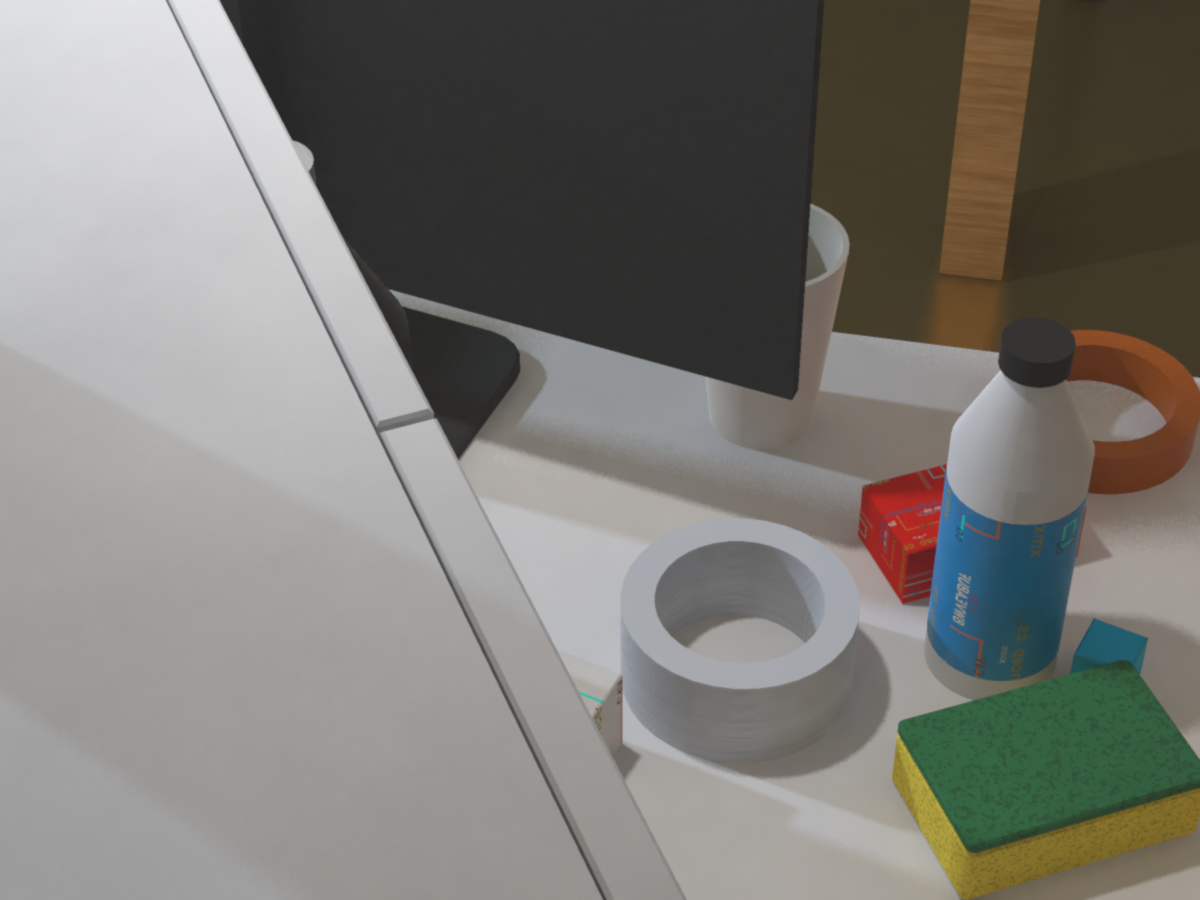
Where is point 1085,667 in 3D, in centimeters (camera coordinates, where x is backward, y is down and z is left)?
(-102.7, 9.7, -21.7)

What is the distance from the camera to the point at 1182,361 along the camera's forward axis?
8.237ft

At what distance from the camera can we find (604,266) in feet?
3.423

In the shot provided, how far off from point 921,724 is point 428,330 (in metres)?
0.382

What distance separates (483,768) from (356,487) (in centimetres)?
8.9

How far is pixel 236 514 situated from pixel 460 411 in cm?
66.5

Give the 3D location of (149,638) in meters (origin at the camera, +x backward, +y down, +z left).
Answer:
(-0.483, 0.040, 0.095)

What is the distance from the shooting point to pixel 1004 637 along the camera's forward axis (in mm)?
1008

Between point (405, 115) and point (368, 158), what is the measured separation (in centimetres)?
3.6

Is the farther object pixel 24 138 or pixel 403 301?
pixel 403 301

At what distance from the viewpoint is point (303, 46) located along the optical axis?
1.036m

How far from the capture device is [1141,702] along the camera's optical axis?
38.85 inches

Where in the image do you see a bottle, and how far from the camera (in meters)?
[1010,520], 0.962 meters

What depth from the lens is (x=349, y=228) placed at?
1096 mm

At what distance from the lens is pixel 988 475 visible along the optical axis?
3.131ft

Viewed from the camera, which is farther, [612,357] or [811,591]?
[612,357]

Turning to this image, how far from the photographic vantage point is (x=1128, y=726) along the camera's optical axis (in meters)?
0.977

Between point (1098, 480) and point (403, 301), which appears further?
point (403, 301)
